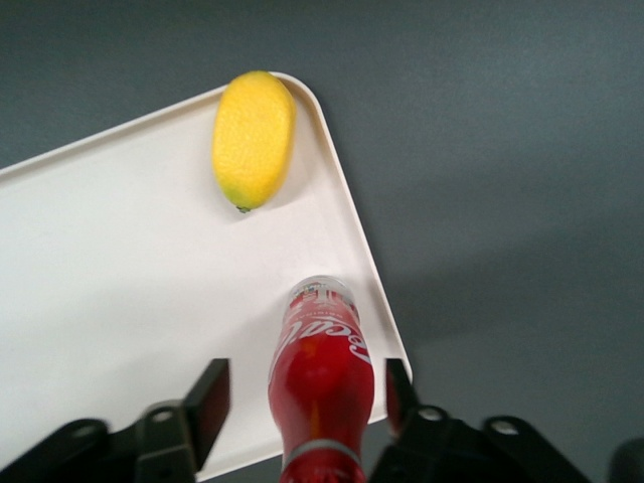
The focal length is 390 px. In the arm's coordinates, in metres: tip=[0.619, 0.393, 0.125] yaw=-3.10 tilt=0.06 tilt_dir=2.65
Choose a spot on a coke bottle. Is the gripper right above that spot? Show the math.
Coke bottle: at (322, 362)
Where the gripper would land: (302, 375)
Gap right in the image ≈ 0.009 m
Gap up in the image ≈ 0.004 m
Image right, in the arm's axes = (cos(yaw), sin(yaw)) = (cos(-3.10), sin(-3.10)) = (-0.999, -0.042)
Image up, in the arm's axes = (-sin(yaw), cos(yaw)) = (0.042, -0.999)
Move = gap right × image right + gap up × image up = 0.009 × (-0.999, -0.042) + 0.004 × (0.042, -0.999) = (-0.009, -0.004) m
Target = tip + move = (0.619, 0.393) + (-0.009, -0.004) = (0.610, 0.389) m
Length of the move = √((-0.009)² + (-0.004)²) = 0.010 m
Lined up (within 0.02 m)? 0.010 < 0.02, so yes
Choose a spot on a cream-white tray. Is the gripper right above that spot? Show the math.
Cream-white tray: at (121, 272)
Where the gripper would land: (302, 375)
Gap right in the image ≈ -0.135 m
Gap up in the image ≈ 0.015 m
Image right, in the arm's axes = (cos(yaw), sin(yaw)) = (cos(-3.10), sin(-3.10)) = (-0.999, -0.042)
Image up, in the arm's axes = (-sin(yaw), cos(yaw)) = (0.042, -0.999)
Move = gap right × image right + gap up × image up = -0.135 × (-0.999, -0.042) + 0.015 × (0.042, -0.999) = (0.135, -0.009) m
Target = tip + move = (0.619, 0.393) + (0.135, -0.009) = (0.754, 0.384) m
Length of the move = √(0.135² + (-0.009)²) = 0.135 m
Lined up (within 0.02 m)? 0.135 ≥ 0.02, so no
